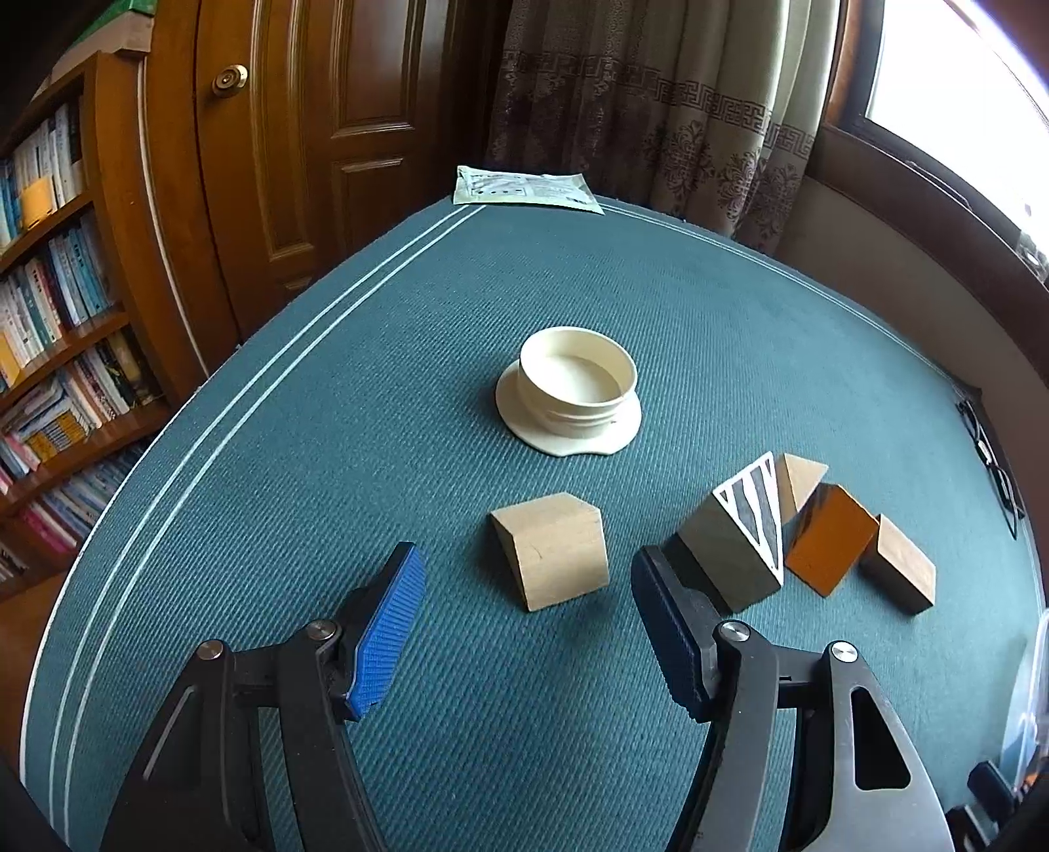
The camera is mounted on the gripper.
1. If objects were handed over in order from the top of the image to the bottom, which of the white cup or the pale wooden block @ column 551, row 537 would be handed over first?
The white cup.
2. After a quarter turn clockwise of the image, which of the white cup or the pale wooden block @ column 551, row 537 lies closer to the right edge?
The white cup.
